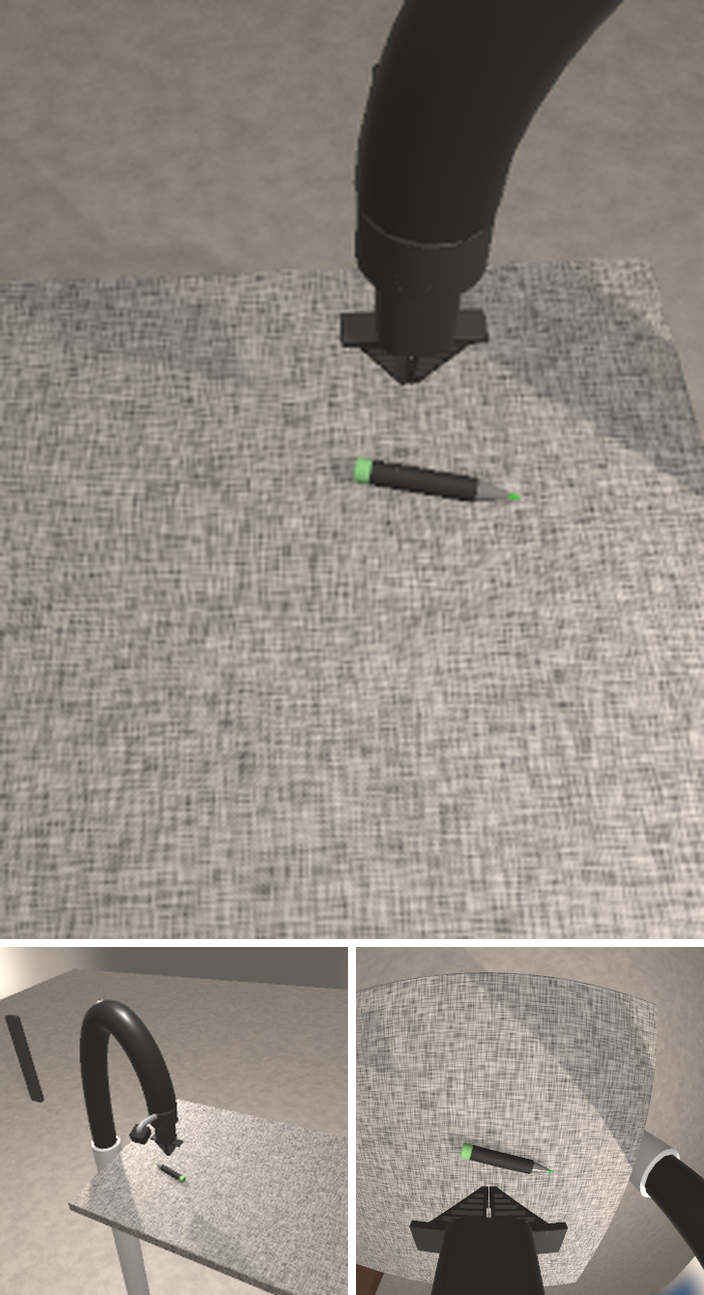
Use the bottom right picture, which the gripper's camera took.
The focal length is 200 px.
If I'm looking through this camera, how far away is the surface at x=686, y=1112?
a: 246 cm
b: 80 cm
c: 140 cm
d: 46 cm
c: 140 cm
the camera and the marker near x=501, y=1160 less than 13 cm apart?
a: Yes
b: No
b: No
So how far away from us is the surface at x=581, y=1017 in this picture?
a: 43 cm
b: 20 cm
b: 20 cm
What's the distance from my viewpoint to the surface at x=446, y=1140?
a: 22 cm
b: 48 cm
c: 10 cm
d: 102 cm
a: 22 cm
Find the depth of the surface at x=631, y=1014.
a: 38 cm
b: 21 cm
b: 21 cm
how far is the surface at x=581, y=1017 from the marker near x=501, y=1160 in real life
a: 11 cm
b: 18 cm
b: 18 cm
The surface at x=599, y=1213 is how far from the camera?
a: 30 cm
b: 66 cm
a: 30 cm
